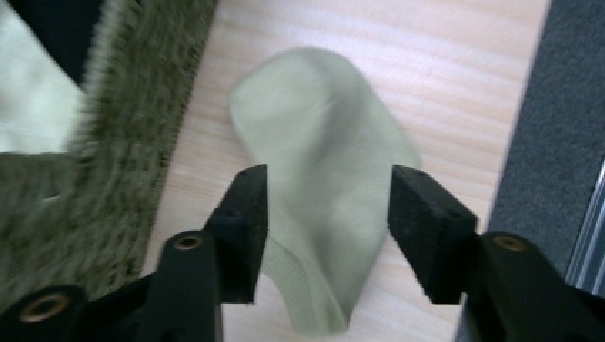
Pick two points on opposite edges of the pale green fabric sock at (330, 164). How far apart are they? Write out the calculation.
Real size ≈ 13.0 cm
Edges: (305, 47), (359, 294)
Apparent size = √((359 - 305)² + (294 - 47)²) = 253 px
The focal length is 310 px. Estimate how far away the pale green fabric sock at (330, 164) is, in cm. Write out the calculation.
Distance = focal length · real size / apparent size = 310 · 13.0 / 253 = 15.9 cm
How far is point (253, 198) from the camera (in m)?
0.080
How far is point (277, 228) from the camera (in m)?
0.158
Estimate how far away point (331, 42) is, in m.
0.159
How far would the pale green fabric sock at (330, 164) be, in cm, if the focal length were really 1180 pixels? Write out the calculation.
Distance = focal length · real size / apparent size = 1180 · 13.0 / 253 = 60.6 cm
